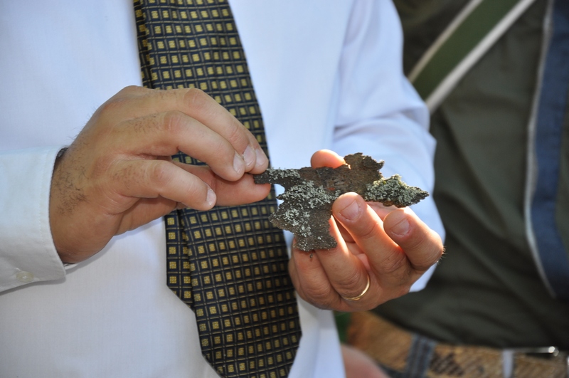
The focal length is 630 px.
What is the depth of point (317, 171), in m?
0.397
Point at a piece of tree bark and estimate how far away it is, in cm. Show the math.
Position in the image: (326, 190)
Opposite edges: (270, 216), (425, 191)
Span in the image = sqrt((425 - 270)^2 + (216 - 191)^2) = 157 px
Physical span: about 9.8 cm
Depth = focal length * physical span / span in the image = 630 * 9.8 / 157 = 39.3 cm
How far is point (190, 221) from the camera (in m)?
0.388
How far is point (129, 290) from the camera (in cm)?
38.2
